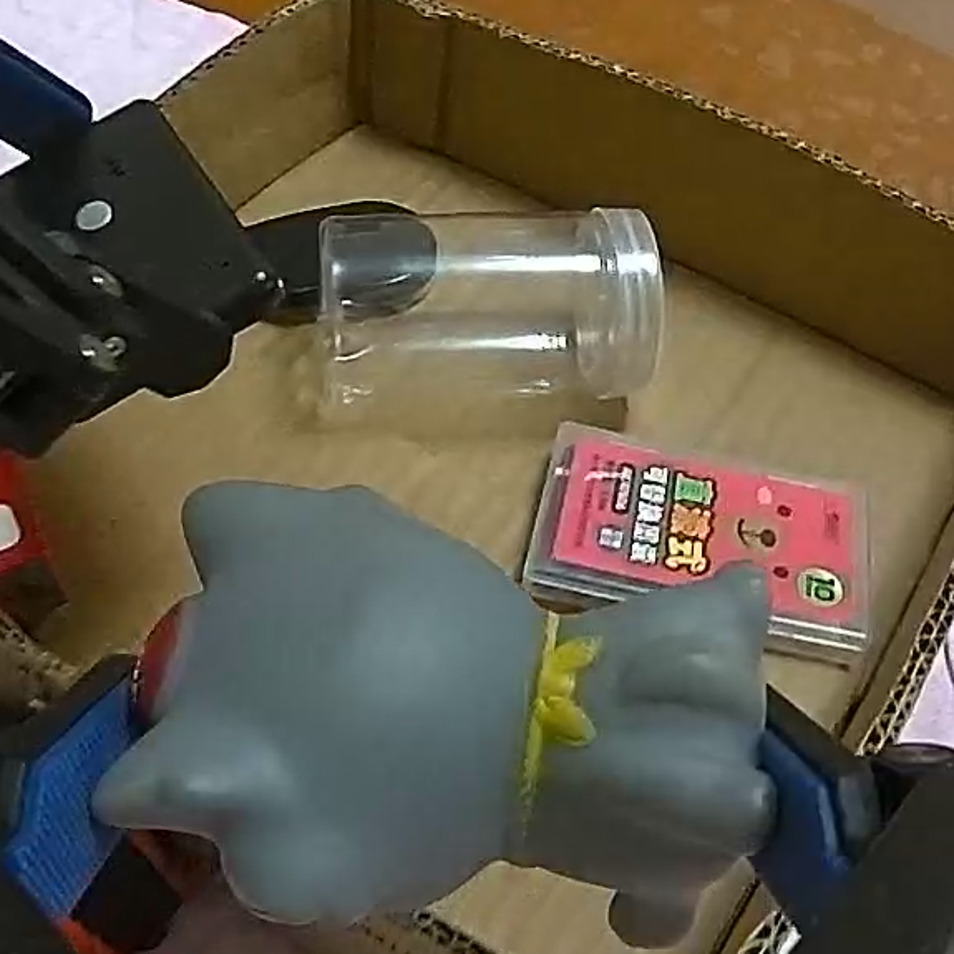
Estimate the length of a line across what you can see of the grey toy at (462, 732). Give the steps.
Real size ≈ 6.3 cm
Endpoints: (158, 672), (772, 795)
Apparent size = √((772 − 158)² + (795 − 672)²) = 626 px
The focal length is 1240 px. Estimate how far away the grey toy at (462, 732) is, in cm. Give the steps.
Depth = focal length × real size / apparent size = 1240 × 6.3 / 626 = 12.5 cm
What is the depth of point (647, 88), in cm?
35.7
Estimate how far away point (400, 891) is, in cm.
11.6
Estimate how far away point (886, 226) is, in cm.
33.7
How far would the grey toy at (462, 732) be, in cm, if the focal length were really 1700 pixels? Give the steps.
Depth = focal length × real size / apparent size = 1700 × 6.3 / 626 = 17.1 cm
